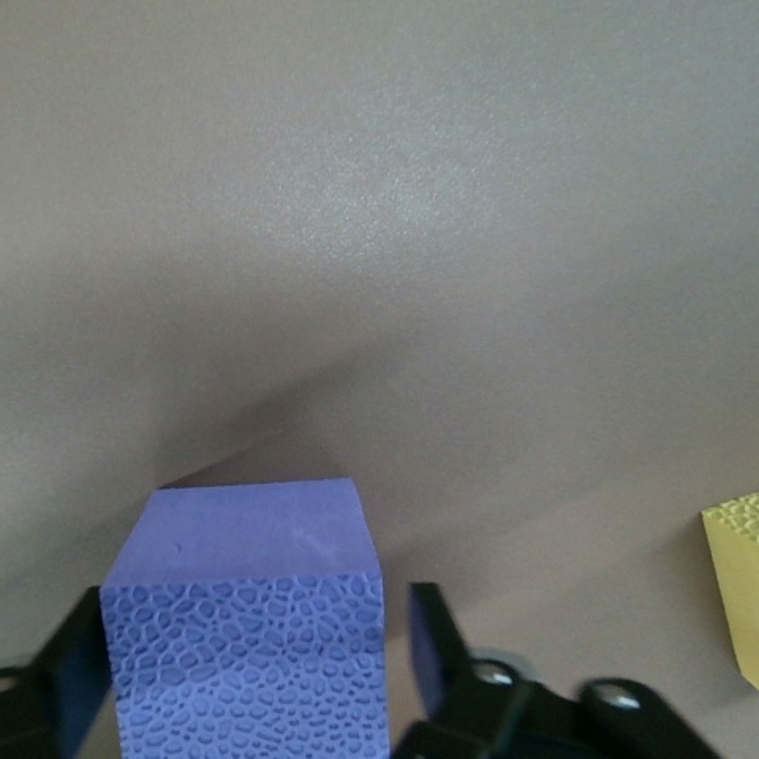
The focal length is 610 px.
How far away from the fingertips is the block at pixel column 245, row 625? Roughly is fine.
4 cm
